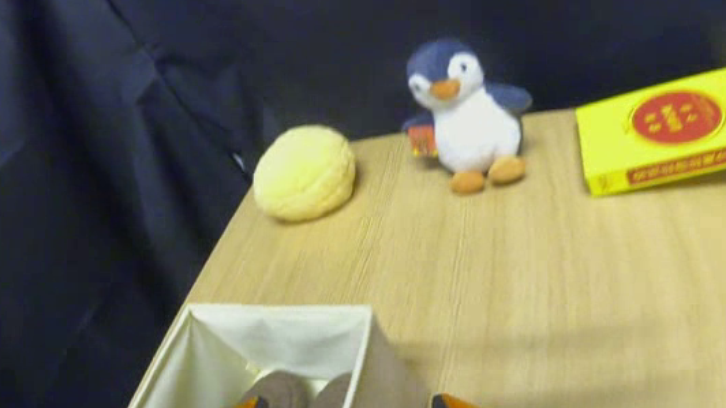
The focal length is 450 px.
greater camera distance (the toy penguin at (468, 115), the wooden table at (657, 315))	toy penguin
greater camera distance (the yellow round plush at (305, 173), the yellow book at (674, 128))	yellow round plush
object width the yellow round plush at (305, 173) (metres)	0.153
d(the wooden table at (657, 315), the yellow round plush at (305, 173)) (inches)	19.6
